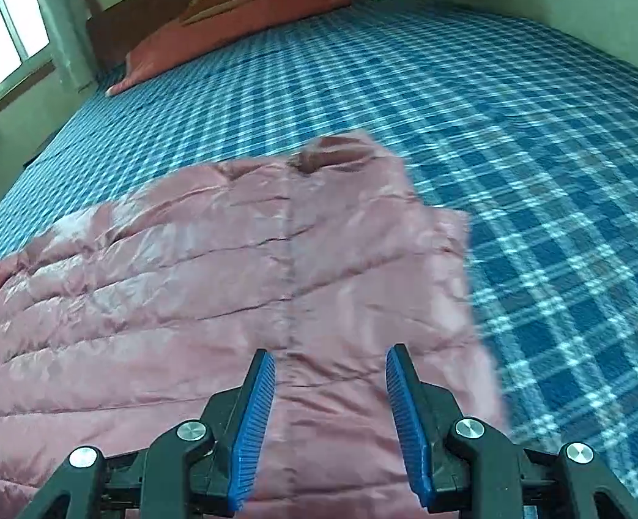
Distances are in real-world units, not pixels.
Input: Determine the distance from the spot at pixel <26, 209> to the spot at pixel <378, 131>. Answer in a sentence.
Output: The spot at pixel <26, 209> and the spot at pixel <378, 131> are 73.2 centimeters apart.
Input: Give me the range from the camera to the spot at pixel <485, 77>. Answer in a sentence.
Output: From the viewpoint of this photo, the spot at pixel <485, 77> is 42.8 centimeters away.
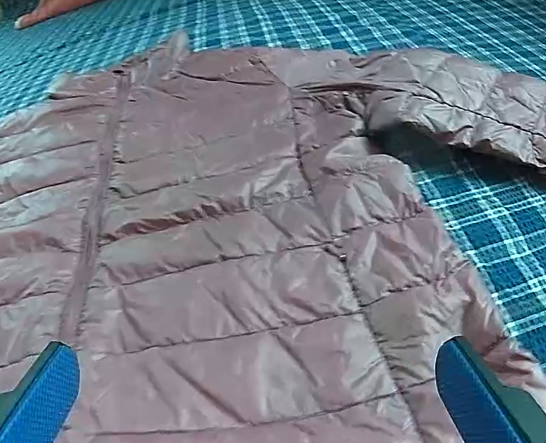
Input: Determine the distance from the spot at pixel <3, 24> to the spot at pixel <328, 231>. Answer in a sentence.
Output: The spot at pixel <3, 24> and the spot at pixel <328, 231> are 164.2 centimeters apart.
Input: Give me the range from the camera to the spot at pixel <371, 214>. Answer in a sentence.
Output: From the viewpoint of this photo, the spot at pixel <371, 214> is 29.2 centimeters away.
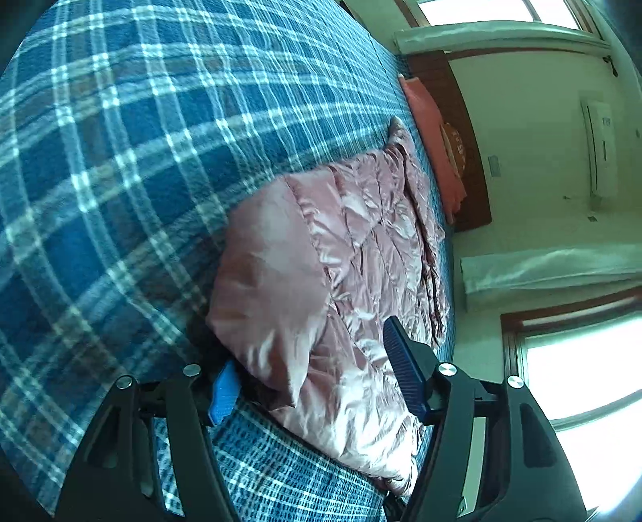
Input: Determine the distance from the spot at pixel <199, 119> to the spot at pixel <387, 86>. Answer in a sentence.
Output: The spot at pixel <199, 119> and the spot at pixel <387, 86> are 84.0 centimeters apart.
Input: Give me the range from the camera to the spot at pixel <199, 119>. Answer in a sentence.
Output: From the viewpoint of this photo, the spot at pixel <199, 119> is 10.9 centimeters away.
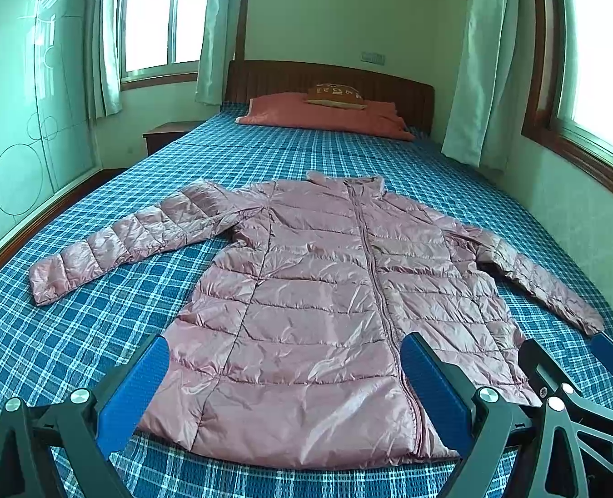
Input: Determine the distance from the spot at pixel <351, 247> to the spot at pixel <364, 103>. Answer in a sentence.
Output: The spot at pixel <351, 247> and the spot at pixel <364, 103> are 128.8 centimeters apart.
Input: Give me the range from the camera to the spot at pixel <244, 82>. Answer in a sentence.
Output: From the viewpoint of this photo, the spot at pixel <244, 82> is 169.6 centimeters away.
